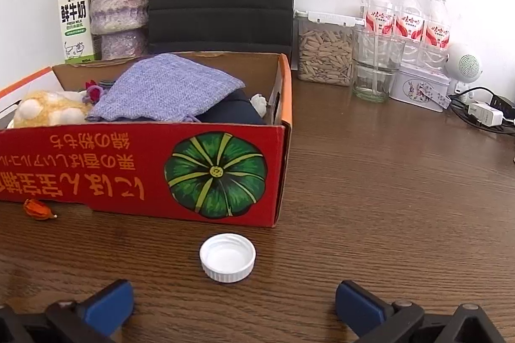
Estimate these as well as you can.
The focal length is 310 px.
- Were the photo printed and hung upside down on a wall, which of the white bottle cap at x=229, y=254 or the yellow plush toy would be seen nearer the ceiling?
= the white bottle cap
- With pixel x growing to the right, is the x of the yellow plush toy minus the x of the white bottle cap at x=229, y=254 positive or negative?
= negative
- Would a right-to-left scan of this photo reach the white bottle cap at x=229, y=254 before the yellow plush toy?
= yes
